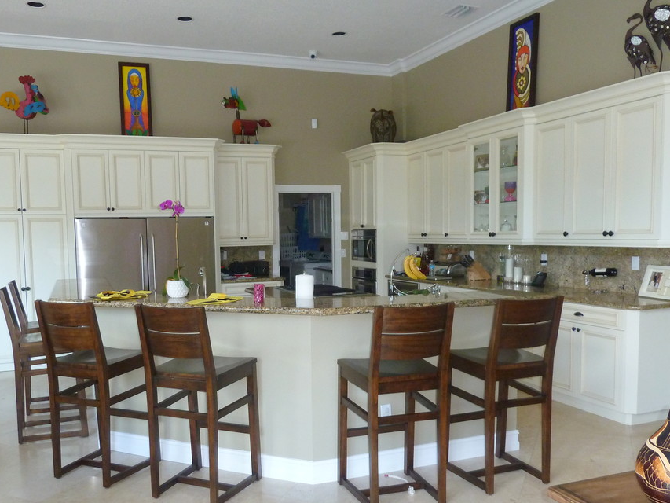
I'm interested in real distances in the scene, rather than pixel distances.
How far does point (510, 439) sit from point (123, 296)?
8.73ft

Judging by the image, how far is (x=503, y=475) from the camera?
3254 mm

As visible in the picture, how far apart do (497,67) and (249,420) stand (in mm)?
4375

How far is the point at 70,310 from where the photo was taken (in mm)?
3049

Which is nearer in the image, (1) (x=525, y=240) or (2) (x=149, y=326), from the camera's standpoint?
(2) (x=149, y=326)

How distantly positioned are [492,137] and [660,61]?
1.56 metres

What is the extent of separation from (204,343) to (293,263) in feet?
14.7

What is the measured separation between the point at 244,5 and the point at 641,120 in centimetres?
354

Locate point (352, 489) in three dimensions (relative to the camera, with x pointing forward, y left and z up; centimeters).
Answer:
(304, -9, -129)

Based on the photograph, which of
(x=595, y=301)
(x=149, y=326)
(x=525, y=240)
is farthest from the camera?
(x=525, y=240)

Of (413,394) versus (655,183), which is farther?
(655,183)

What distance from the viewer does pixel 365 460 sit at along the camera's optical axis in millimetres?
3273

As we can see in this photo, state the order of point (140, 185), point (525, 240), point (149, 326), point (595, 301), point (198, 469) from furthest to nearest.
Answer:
1. point (140, 185)
2. point (525, 240)
3. point (595, 301)
4. point (198, 469)
5. point (149, 326)

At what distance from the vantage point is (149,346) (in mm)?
2872

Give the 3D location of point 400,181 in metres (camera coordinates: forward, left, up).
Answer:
(6.75, -0.78, 0.85)

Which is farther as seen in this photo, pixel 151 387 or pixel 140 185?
pixel 140 185

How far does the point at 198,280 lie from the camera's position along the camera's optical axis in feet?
19.9

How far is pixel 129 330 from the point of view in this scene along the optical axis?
3.73m

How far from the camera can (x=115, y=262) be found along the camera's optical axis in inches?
228

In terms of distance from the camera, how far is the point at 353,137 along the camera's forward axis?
743 centimetres

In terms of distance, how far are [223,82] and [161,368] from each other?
15.5ft

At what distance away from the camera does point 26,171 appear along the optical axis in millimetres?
5751

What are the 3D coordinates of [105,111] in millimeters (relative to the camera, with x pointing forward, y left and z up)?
(6423, 2635, 1611)
